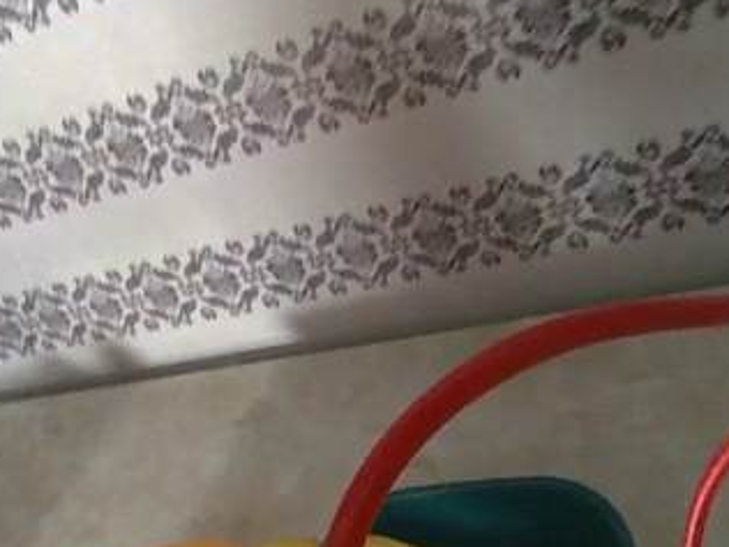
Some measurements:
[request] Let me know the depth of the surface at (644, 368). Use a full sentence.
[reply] The z-distance from the camera to the surface at (644, 368) is 0.553 metres.
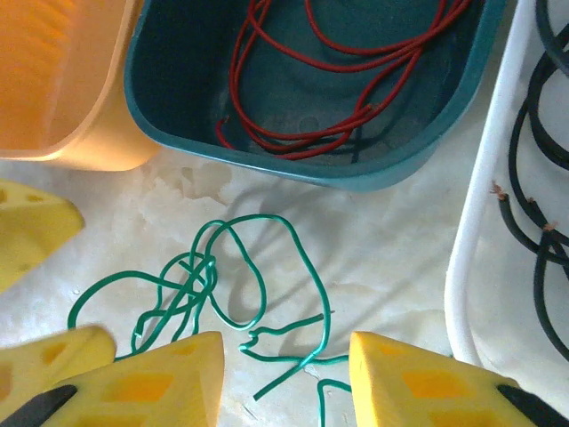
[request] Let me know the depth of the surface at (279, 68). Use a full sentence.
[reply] The z-distance from the camera to the surface at (279, 68) is 0.218 metres.
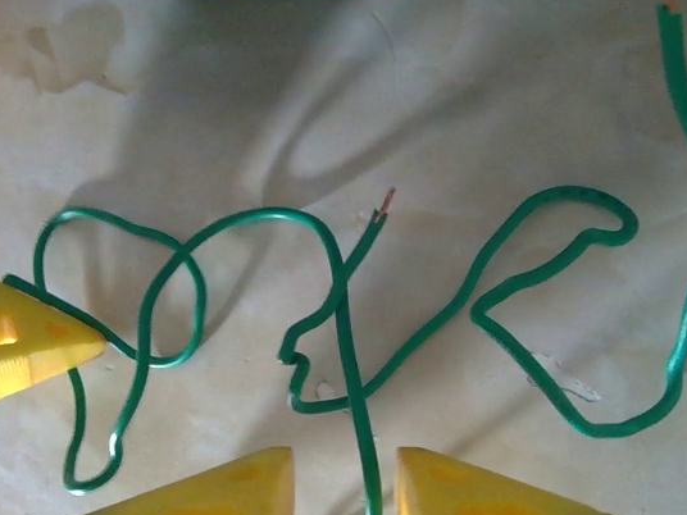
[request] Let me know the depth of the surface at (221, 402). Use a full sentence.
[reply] The z-distance from the camera to the surface at (221, 402) is 0.138 metres.
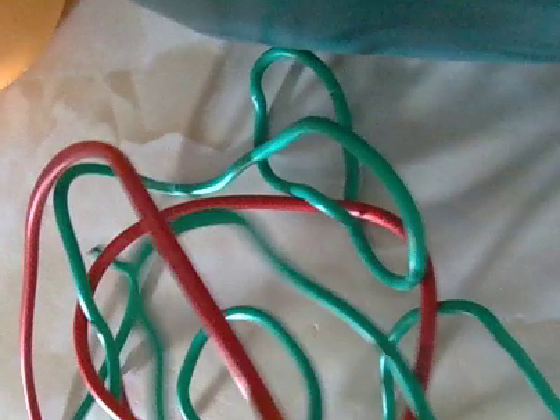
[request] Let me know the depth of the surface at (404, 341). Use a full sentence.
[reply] The z-distance from the camera to the surface at (404, 341) is 0.116 metres.
